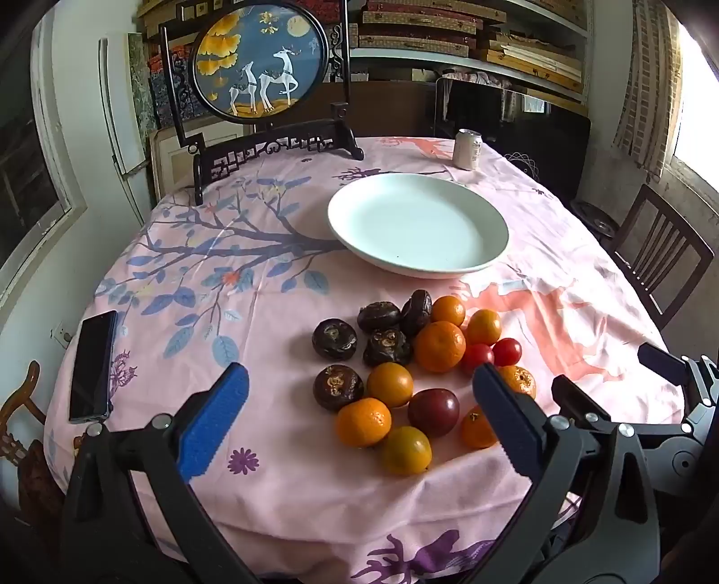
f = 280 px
1. What distance is the dark red plum @ (434, 411) from the camera at?
181 mm
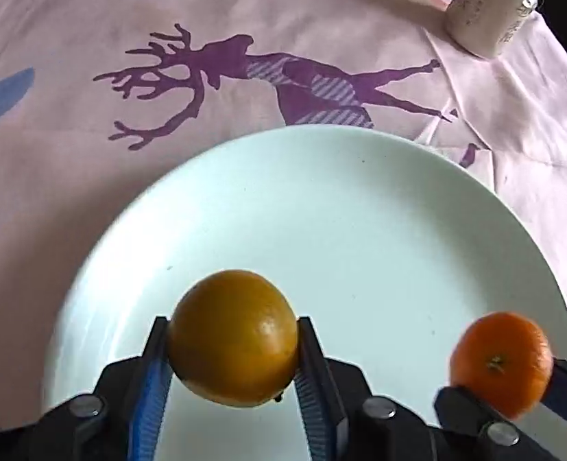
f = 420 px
2. What distance is the dull yellow-orange fruit @ (234, 337) from the camera at?
99 mm
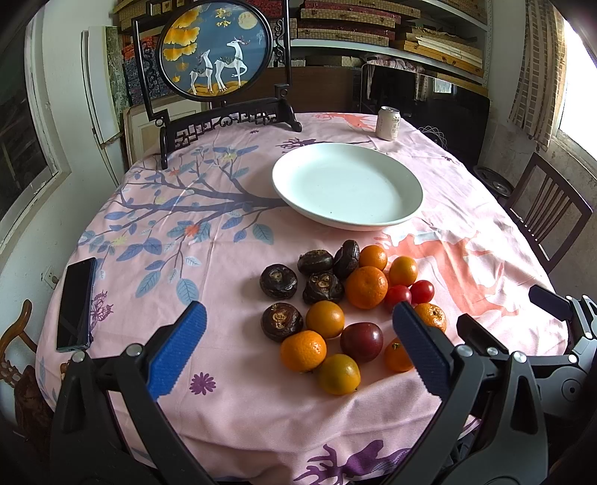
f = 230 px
3. What distance is the counter @ (242, 409) from the camera at?
156 mm
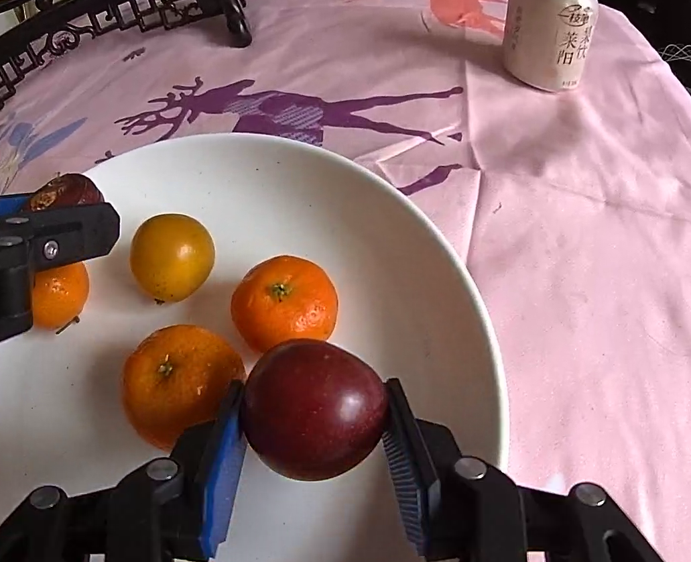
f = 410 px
4. What distance is the spot at pixel (226, 115) from the camera at?
249 mm
